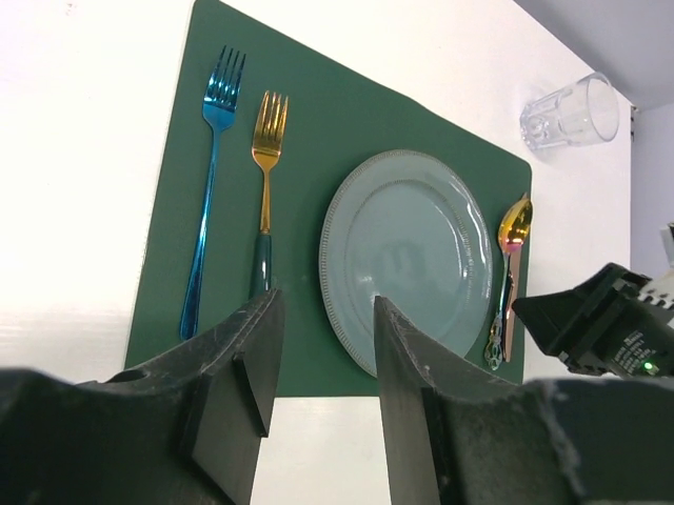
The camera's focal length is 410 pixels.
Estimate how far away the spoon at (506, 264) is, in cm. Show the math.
True size ≈ 19.5 cm
Endpoints: (486, 360), (520, 199)
Apparent size = √((520 − 486)² + (360 − 199)²) = 165 px
Depth = focal length × true size / apparent size = 410 × 19.5 / 165 = 48.5 cm
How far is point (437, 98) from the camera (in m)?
0.453
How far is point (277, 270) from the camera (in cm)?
33.2
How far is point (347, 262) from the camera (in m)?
0.357
